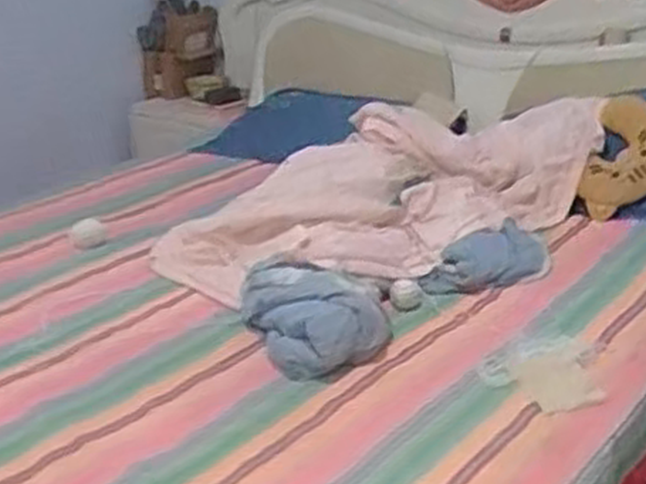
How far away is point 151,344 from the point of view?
66.31 inches

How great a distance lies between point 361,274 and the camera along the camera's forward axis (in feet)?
5.843

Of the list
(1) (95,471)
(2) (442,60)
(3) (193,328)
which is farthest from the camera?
(2) (442,60)

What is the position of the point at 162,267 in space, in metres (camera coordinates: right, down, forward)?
(-0.354, 0.056, 1.964)

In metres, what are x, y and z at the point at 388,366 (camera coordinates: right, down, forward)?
(0.113, 0.216, 1.571)

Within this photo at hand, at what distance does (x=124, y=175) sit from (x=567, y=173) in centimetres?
121.9

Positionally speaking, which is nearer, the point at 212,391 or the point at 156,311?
the point at 212,391

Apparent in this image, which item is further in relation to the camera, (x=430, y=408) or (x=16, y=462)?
(x=430, y=408)

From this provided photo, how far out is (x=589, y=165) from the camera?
2181 millimetres

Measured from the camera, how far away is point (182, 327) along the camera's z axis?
179.6cm

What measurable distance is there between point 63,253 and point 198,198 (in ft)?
1.438

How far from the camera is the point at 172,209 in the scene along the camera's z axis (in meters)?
2.301

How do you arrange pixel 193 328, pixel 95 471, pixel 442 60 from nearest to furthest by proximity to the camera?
pixel 95 471 < pixel 193 328 < pixel 442 60

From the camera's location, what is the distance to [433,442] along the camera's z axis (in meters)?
1.395

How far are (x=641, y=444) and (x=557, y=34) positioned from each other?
5.010 feet

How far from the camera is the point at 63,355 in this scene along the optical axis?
1618 mm

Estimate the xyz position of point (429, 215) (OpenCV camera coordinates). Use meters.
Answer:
(0.236, -0.060, 1.994)

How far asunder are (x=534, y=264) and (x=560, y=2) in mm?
1065

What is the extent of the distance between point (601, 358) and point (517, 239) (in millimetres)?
423

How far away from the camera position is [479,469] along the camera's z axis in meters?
1.329

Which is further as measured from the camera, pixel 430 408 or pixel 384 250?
pixel 384 250

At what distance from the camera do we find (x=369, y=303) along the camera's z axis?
65.05 inches

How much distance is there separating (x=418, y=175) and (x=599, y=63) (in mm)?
899
